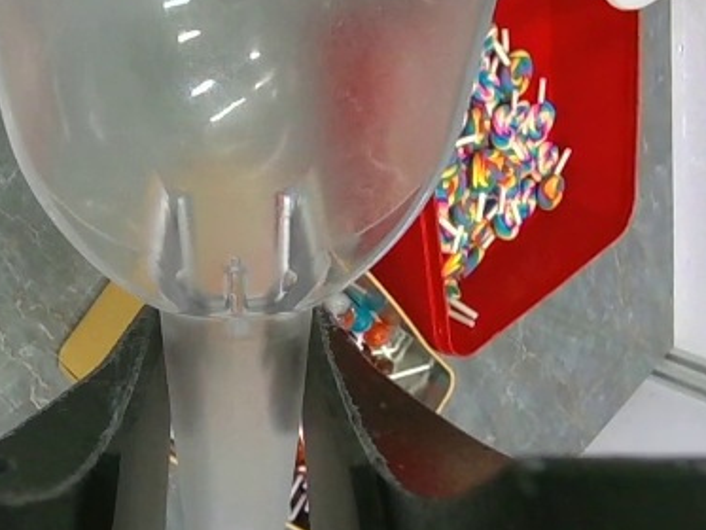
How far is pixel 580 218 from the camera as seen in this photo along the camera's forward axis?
0.51 m

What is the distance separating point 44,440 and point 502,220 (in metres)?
0.41

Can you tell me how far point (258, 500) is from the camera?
13.6 cm

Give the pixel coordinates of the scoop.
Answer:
[237,48]

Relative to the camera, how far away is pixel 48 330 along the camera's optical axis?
0.29m

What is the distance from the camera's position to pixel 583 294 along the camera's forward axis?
24.11 inches

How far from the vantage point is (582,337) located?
0.63 m

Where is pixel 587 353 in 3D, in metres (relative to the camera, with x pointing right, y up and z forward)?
(0.191, -0.072, 0.648)

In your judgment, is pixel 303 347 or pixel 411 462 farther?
pixel 303 347

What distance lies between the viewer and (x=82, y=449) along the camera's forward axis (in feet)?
0.26

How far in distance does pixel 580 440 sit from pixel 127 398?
64.9 centimetres

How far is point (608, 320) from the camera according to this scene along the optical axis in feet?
2.15

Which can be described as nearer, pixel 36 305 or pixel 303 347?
pixel 303 347

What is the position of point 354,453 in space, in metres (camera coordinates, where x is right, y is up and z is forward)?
(0.000, -0.020, 0.081)

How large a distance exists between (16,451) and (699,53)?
630mm

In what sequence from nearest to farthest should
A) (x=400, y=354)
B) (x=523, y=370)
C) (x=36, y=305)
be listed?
(x=36, y=305)
(x=400, y=354)
(x=523, y=370)

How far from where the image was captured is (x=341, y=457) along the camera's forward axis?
3.28 inches

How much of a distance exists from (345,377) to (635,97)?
403mm
